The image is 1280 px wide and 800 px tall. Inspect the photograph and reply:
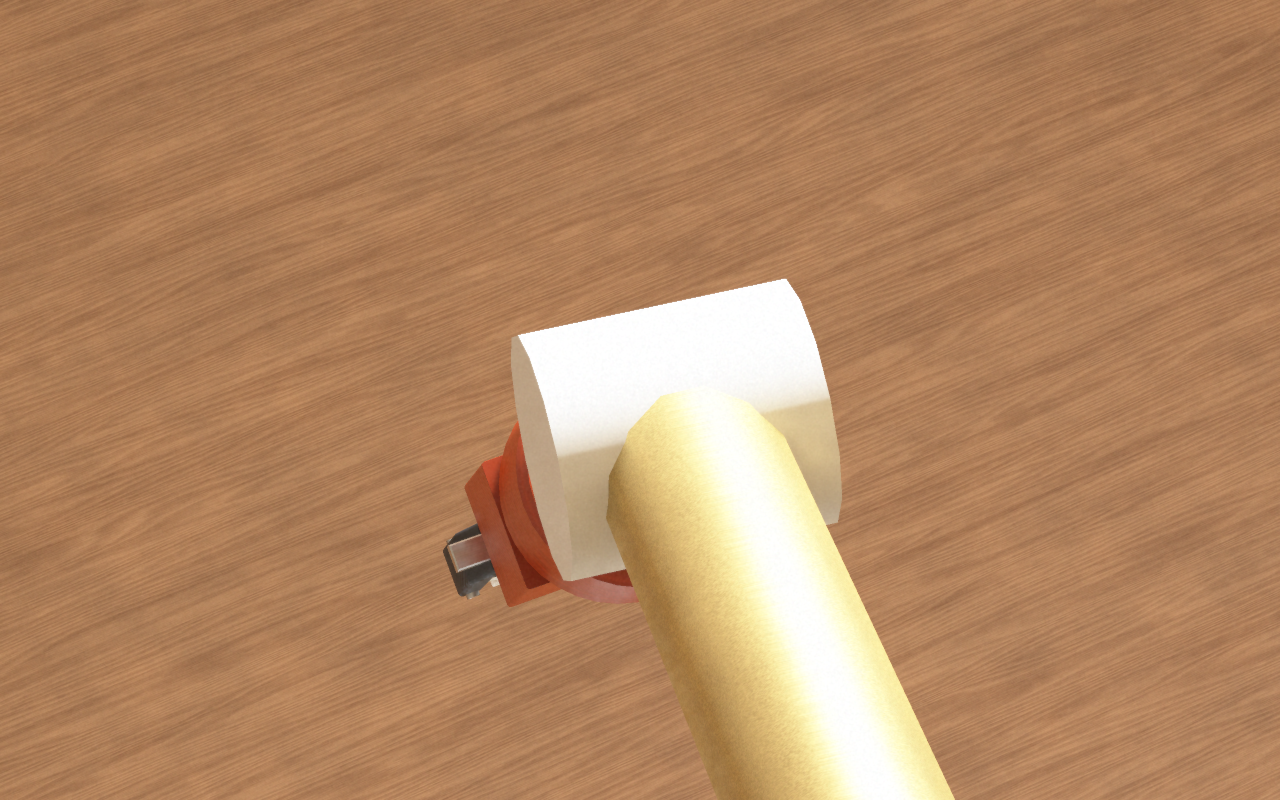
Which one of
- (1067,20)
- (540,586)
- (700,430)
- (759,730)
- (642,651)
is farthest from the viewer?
(1067,20)

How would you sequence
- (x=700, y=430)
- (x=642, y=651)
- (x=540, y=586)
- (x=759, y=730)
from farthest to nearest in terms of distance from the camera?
(x=642, y=651) > (x=540, y=586) > (x=700, y=430) > (x=759, y=730)

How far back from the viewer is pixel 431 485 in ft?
9.780

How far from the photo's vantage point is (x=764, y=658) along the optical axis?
1144 mm

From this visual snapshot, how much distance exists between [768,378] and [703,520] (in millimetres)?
67

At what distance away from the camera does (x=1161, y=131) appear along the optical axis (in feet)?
10.383

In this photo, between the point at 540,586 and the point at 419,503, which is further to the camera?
the point at 419,503

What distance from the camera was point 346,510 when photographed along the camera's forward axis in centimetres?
296.9

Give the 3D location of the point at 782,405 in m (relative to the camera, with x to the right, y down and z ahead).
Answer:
(0.038, 0.001, 1.249)

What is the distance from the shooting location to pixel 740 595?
1166 mm

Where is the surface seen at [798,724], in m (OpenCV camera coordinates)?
(0.038, 0.078, 1.119)

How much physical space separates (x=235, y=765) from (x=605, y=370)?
5.344 feet

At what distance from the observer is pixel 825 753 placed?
3.633 ft

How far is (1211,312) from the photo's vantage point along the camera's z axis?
10.042 feet

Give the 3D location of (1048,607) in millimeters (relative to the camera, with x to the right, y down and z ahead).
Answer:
(255, 129, 2909)

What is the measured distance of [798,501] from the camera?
3.968ft

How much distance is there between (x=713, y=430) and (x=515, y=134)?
6.420 feet

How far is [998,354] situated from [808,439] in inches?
70.86

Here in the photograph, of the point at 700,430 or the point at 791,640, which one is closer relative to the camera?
the point at 791,640

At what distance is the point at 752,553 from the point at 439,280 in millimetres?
1922

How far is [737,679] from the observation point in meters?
1.144

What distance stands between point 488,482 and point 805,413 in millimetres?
170

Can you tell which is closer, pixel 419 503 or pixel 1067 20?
pixel 419 503
